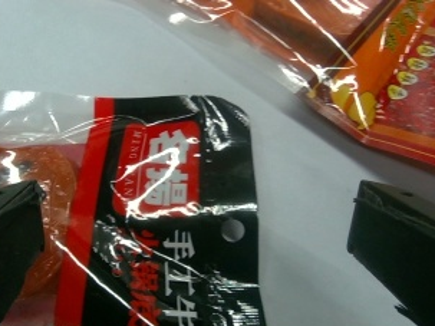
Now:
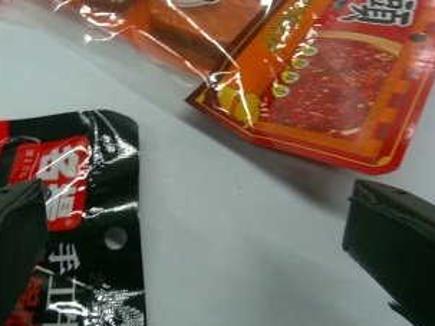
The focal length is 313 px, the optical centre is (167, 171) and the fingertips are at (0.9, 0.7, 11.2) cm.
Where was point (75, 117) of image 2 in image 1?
[182, 100]
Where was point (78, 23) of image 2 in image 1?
[174, 2]
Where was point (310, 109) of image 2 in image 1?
out of view
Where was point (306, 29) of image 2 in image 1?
[424, 28]
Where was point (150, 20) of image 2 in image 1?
[253, 5]
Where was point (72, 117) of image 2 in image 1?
[179, 100]
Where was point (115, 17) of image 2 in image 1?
out of view
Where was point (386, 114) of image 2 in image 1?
out of view
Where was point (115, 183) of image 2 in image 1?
[229, 174]
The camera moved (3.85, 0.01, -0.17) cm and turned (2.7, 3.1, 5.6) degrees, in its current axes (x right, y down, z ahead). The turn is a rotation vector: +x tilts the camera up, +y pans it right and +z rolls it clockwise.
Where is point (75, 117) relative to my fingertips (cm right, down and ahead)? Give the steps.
Match in image 1: (182, 100)
Lens distortion: small
With the camera's turn undone = (182, 100) rotated by (-2.7, -3.1, -5.6) degrees = (159, 115)
Shift in x = 159 - 75 = 84 px
Pixels from centre = 159 - 167 = -8 px
Depth = (focal length × move right - pixels from centre × move ahead) / shift = (313 × 3.85 - (-8) × (-0.17)) / 84 = (1205.05 - 1.36) / 84 = 1203.69 / 84 = 14.3 cm
Right of the camera = (x - centre x) × depth / focal length = (75 - 167) × 14.3 / 313 = -4.2 cm
Down from the camera = (y - centre y) × depth / focal length = (117 - 171) × 14.3 / 313 = -2.5 cm
From the fingertips = (right, down, depth) - fingertips = (-4.2, -2.5, 14.3) - (0.9, 0.7, 11.2) = (-5.1, -3.2, 3.1) cm
Between the fingers? no
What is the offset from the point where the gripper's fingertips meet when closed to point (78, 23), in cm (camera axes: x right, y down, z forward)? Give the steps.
Match in image 1: (174, 2)
Lens distortion: small
With the camera's turn undone = (174, 2) rotated by (-2.7, -3.1, -5.6) degrees = (142, 21)
Shift in x = 142 - 78 = 64 px
Pixels from centre = 142 - 167 = -25 px
Depth = (focal length × move right - pixels from centre × move ahead) / shift = (313 × 3.85 - (-25) × (-0.17)) / 64 = (1205.05 - 4.25) / 64 = 1200.8 / 64 = 18.8 cm
Right of the camera = (x - centre x) × depth / focal length = (78 - 167) × 18.8 / 313 = -5.3 cm
Down from the camera = (y - centre y) × depth / focal length = (23 - 171) × 18.8 / 313 = -8.9 cm
From the fingertips = (right, down, depth) - fingertips = (-5.3, -8.9, 18.8) - (0.9, 0.7, 11.2) = (-6.2, -9.6, 7.6) cm
Between the fingers? no
